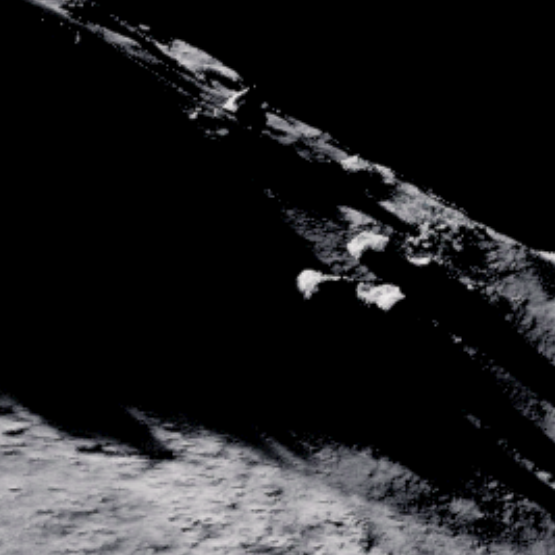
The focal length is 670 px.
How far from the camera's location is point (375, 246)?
137ft

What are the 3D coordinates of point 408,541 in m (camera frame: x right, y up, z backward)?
(4.31, -8.77, -20.87)

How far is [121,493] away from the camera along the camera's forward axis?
51.1 ft

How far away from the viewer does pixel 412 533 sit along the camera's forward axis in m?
21.7

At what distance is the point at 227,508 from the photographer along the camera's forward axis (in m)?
17.1

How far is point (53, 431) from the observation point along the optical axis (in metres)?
16.9

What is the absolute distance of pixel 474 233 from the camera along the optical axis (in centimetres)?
5045

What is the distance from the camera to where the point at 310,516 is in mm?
19029

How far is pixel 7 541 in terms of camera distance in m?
12.3

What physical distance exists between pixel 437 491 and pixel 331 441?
5050mm

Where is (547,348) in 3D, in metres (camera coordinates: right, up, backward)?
(16.80, -4.72, -41.27)

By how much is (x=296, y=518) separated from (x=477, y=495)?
12294mm

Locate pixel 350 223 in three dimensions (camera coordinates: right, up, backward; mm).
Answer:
(5001, 3281, -46633)

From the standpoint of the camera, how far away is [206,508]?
16675 mm
